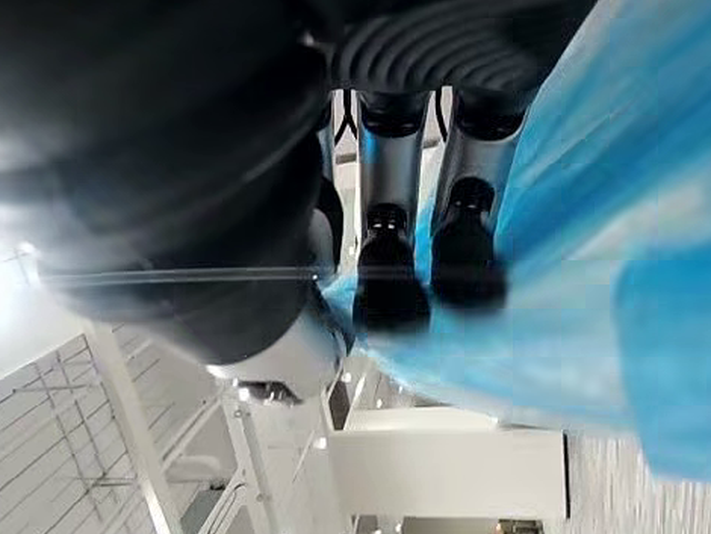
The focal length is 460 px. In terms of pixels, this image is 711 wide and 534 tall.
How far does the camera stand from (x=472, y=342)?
13.5 centimetres

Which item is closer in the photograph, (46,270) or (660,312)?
(46,270)

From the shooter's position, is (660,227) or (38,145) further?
(660,227)

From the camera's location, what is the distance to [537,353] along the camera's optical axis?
123 mm

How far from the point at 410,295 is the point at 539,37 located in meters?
0.077

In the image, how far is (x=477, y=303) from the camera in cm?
12.6

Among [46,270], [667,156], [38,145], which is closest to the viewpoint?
[38,145]

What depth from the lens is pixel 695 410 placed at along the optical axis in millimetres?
208

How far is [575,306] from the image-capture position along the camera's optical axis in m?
0.117

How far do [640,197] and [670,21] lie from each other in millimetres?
50

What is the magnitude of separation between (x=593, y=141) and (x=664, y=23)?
0.131 feet

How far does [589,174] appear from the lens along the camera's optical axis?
111 millimetres

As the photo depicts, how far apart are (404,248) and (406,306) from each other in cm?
1.7

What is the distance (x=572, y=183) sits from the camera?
0.111 metres

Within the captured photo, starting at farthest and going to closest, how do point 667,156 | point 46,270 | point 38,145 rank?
1. point 667,156
2. point 46,270
3. point 38,145

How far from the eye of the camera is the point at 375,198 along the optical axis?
0.414ft

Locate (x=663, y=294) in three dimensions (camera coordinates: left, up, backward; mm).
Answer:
(-90, -8, -133)

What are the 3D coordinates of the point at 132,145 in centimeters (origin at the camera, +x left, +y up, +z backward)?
(2.2, 1.2, -4.5)

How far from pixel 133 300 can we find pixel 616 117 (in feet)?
0.390

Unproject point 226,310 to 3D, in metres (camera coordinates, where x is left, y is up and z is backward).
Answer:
(0.025, -0.009, -0.090)

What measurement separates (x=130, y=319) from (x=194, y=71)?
49 millimetres

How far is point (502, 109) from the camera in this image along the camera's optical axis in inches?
3.99
